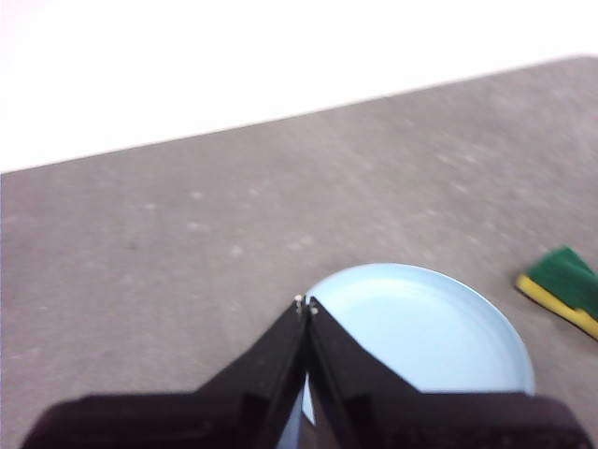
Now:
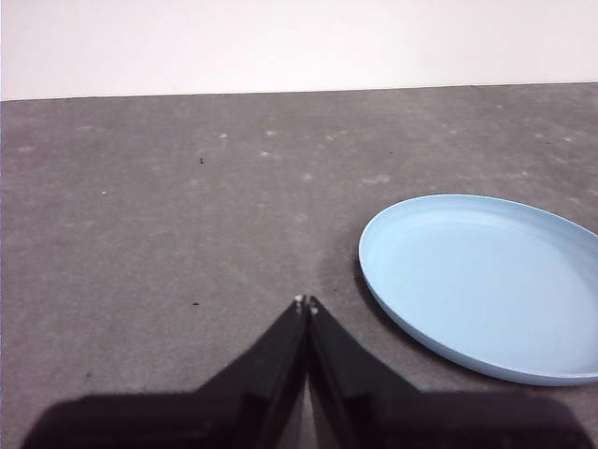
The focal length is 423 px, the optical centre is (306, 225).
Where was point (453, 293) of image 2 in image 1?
hidden
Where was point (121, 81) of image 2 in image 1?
[36, 151]
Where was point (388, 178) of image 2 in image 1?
[310, 239]
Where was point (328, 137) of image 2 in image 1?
[253, 191]
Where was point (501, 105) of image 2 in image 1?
[411, 121]
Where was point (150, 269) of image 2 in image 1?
hidden
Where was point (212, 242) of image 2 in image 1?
[155, 355]
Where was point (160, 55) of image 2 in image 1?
[72, 120]
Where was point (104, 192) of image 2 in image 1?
[43, 307]
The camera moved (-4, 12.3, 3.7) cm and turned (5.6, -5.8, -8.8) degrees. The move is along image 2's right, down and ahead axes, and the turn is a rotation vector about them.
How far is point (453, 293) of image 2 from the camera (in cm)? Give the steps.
Same point in image 1: hidden, so can't triangulate
Depth by eye ≈ 30.5 cm
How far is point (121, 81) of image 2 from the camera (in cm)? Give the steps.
Same point in image 1: (36, 151)
Lens distortion: small
With the camera's turn undone = (36, 151) rotated by (-5.6, 5.8, 8.8) degrees = (106, 161)
Disparity in y = 161 - 81 = 80 px
Pixels from centre = 161 - 225 = -64 px
Depth = (focal length × move down - pixels from centre × move ahead) / disparity = (423 × 12.3 - (-64) × 3.7) / 80 = (5202.9 - (-236.8)) / 80 = 5439.7 / 80 = 68.0 cm
